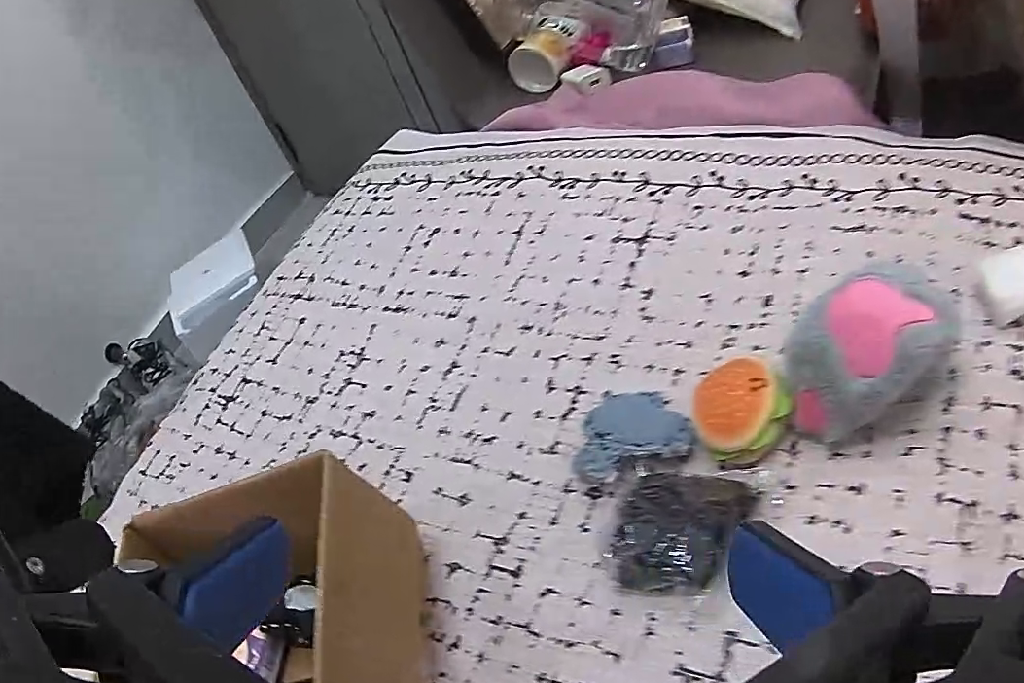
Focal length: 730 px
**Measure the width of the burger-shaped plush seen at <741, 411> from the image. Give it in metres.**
About 0.053 m

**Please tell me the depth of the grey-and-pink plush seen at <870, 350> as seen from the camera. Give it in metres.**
About 0.308 m

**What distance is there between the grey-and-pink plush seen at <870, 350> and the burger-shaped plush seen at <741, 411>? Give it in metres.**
About 0.074 m

